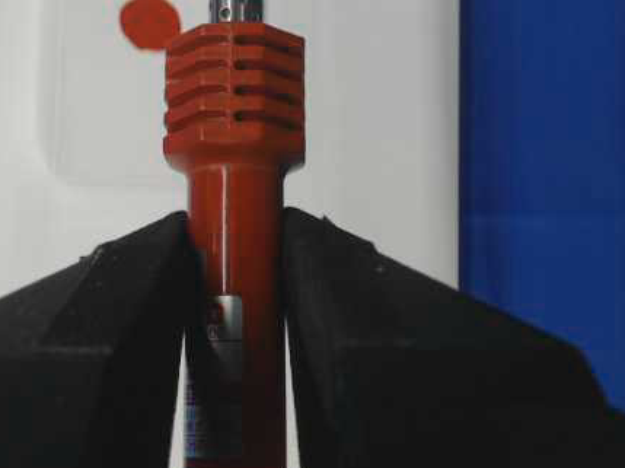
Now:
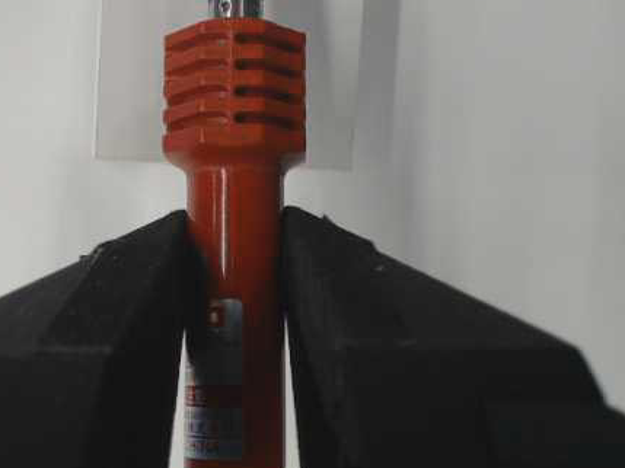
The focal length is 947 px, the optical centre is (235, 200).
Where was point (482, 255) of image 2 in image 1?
hidden
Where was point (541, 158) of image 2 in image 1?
[372, 181]
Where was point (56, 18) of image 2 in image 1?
[29, 87]
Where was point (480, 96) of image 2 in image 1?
[326, 139]
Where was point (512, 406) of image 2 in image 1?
on the gripper
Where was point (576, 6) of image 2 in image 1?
[390, 77]
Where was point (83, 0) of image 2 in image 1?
[48, 75]
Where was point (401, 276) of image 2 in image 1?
on the gripper
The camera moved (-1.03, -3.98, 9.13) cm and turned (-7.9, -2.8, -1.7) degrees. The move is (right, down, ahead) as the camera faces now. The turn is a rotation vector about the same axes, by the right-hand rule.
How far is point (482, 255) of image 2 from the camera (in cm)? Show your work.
Match in image 1: hidden, so can't triangulate
Depth ≈ 23.3 cm
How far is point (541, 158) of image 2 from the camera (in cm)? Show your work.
Match in image 1: (372, 181)
Lens distortion: small
Corrected for the turn = (372, 181) rotated by (7.9, 2.8, 1.7) degrees = (424, 53)
Shift in x = 424 − 541 = -117 px
Pixels from centre = 424 − 235 = 189 px
Depth = (focal length × move right − pixels from centre × move ahead) / shift = (947 × (-1.03) − 189 × 9.13) / (-117) = (-975.41 − 1725.57) / (-117) = -2700.98 / (-117) = 23.1 cm
